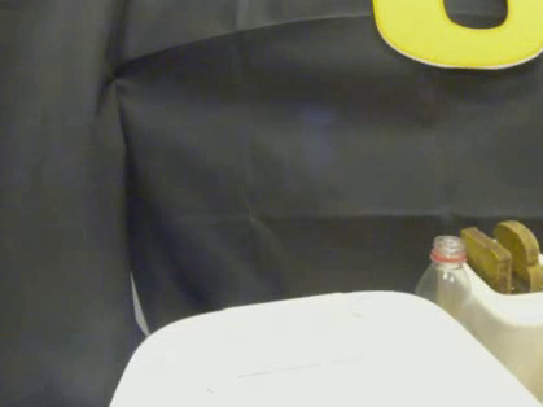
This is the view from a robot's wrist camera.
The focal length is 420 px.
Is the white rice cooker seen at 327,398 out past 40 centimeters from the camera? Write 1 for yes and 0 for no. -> 0
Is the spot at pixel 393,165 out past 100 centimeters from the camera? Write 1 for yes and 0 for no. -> 0
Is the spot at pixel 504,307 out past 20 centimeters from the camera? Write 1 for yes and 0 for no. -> 1
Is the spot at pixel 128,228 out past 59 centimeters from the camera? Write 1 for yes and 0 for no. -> 1
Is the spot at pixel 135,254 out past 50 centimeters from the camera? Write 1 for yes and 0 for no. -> 1
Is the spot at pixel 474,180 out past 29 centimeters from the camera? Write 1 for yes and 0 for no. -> 1
